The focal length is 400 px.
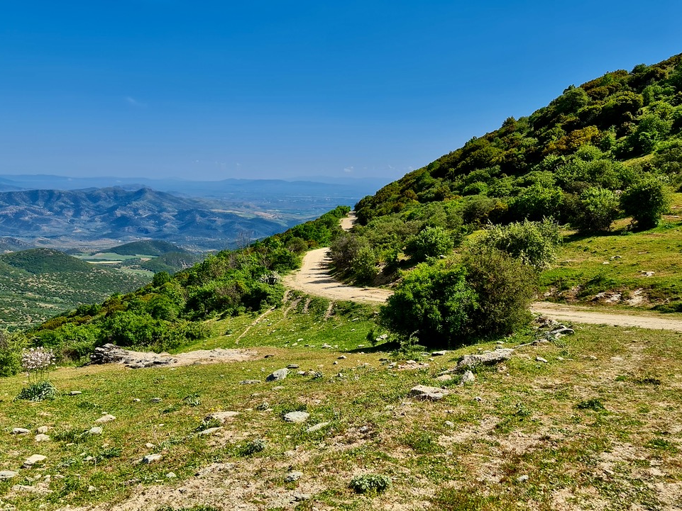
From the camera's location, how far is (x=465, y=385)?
1363cm

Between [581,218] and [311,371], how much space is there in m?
38.0

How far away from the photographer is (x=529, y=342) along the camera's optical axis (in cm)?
1973

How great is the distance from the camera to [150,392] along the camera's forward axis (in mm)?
16574

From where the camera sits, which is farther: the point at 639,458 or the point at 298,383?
the point at 298,383

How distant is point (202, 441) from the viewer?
34.6 ft

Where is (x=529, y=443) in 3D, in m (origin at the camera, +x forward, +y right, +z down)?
(9.54, 4.41, 4.43)

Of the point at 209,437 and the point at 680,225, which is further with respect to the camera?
the point at 680,225

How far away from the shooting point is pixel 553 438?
971cm

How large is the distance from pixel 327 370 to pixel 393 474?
34.6ft

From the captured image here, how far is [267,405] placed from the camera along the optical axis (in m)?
13.4

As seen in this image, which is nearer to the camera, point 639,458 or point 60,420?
point 639,458

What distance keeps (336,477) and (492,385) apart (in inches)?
294

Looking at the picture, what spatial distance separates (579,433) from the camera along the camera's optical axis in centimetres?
986

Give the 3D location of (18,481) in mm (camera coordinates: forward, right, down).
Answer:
(8505, -7235, 5075)

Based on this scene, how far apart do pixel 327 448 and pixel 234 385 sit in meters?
8.60

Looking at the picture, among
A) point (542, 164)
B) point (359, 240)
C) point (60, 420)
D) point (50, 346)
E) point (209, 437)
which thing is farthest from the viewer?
point (542, 164)

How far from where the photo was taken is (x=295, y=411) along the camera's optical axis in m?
12.5

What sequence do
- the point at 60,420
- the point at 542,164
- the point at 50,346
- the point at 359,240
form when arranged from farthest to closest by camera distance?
the point at 542,164, the point at 359,240, the point at 50,346, the point at 60,420

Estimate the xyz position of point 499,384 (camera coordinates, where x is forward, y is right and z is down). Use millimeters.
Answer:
(13652, 5330, 4370)

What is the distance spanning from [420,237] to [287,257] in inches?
918

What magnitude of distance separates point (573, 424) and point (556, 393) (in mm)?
2412

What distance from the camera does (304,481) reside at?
817 cm
